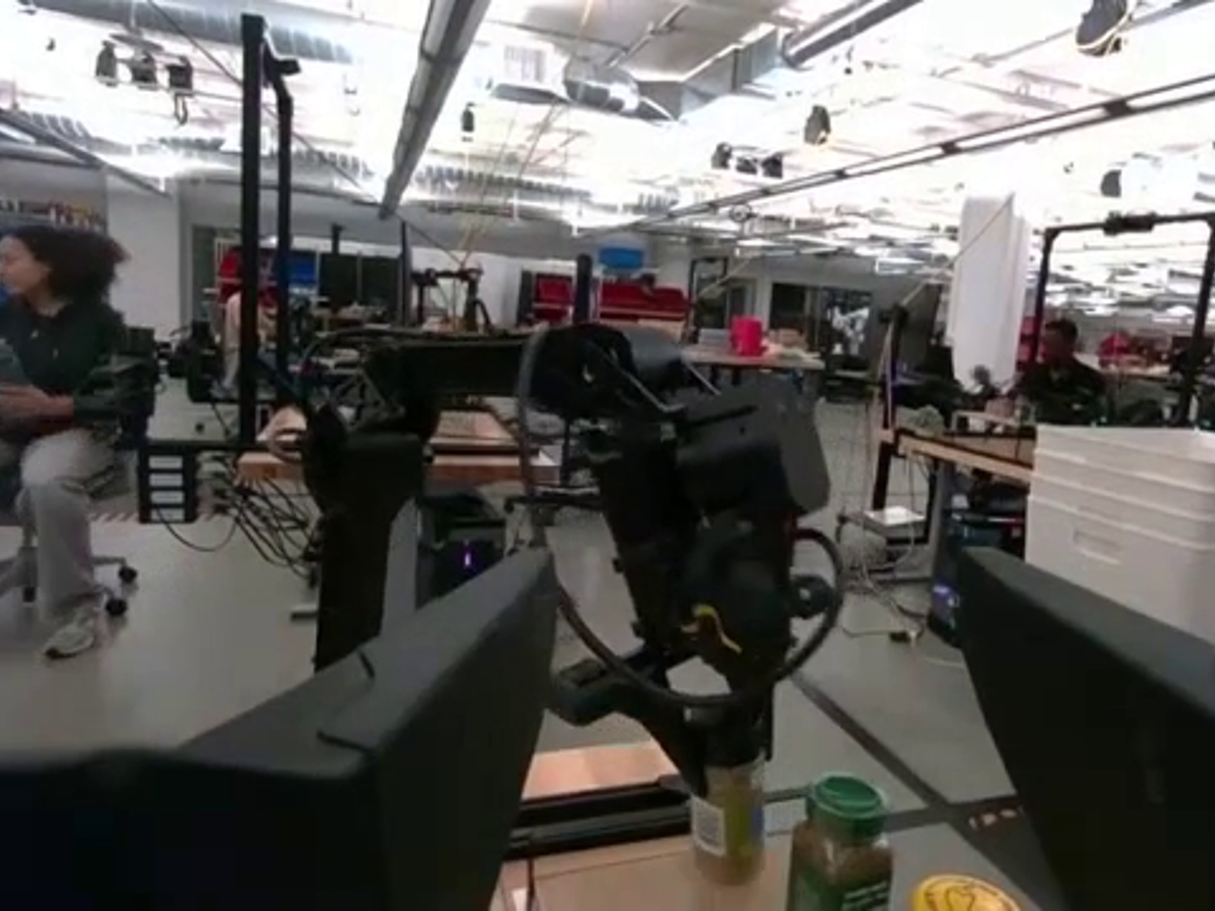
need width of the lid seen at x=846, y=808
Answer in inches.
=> Around 1.7 inches.
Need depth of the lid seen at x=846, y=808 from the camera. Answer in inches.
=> Around 17.4 inches.
